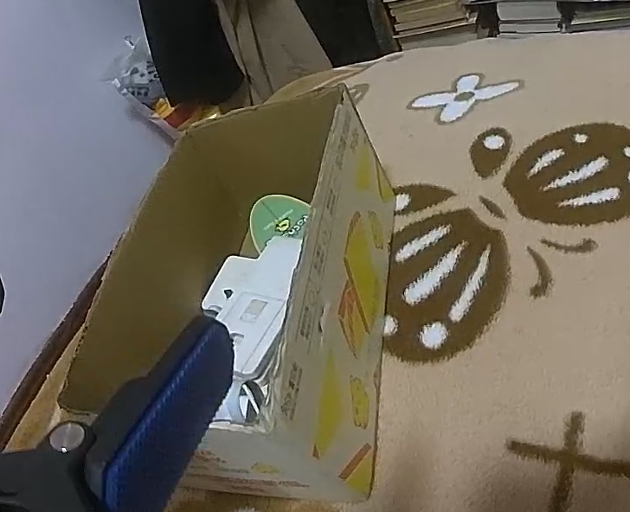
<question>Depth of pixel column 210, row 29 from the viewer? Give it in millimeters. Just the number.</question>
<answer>1126</answer>
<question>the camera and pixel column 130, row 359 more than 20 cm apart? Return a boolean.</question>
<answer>true</answer>
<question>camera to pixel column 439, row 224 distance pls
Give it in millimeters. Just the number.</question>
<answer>380</answer>
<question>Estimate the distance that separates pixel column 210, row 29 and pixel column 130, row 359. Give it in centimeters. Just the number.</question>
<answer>98.7</answer>
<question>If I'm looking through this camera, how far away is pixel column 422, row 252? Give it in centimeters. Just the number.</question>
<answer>36.9</answer>
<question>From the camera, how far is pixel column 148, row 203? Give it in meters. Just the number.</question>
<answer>0.364</answer>
